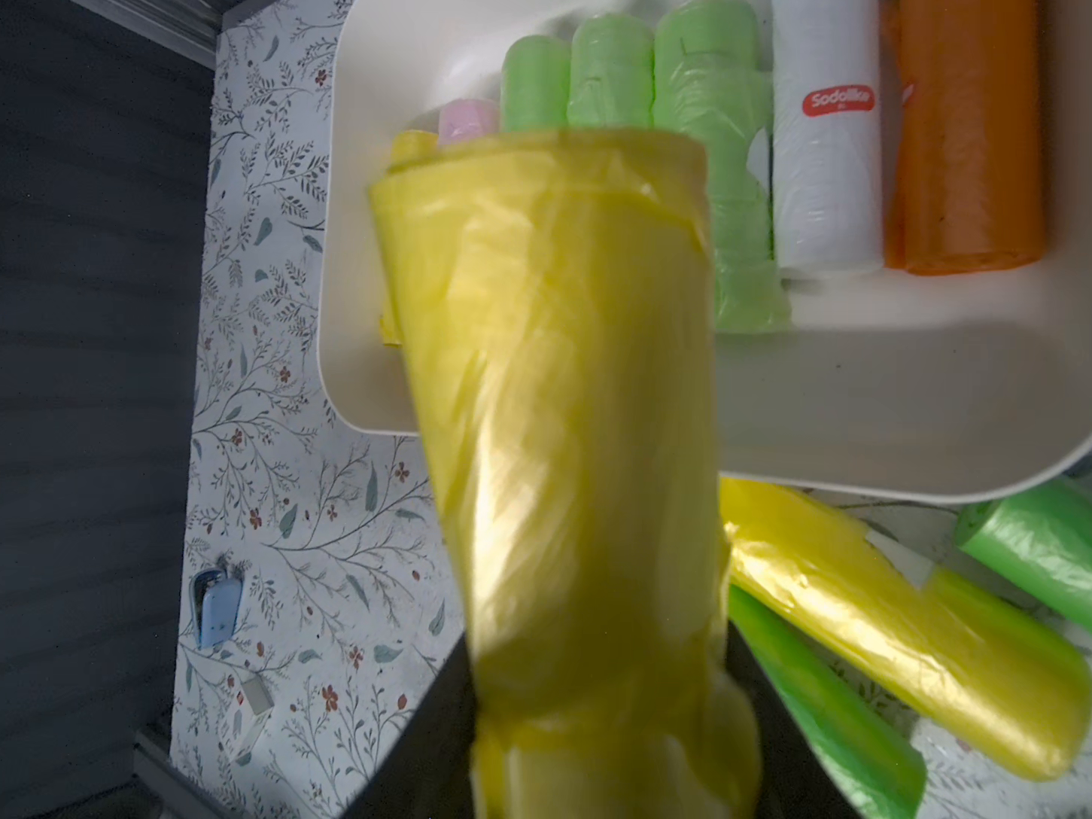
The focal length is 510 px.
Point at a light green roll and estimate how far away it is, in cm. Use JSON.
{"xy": [613, 39], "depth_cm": 24.9}
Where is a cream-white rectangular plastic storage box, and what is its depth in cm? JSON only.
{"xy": [935, 388], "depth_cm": 21.8}
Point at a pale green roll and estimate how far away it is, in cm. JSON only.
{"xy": [714, 89], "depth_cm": 22.5}
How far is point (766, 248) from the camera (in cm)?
21.7
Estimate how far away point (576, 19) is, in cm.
31.0
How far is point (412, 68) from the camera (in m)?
0.334
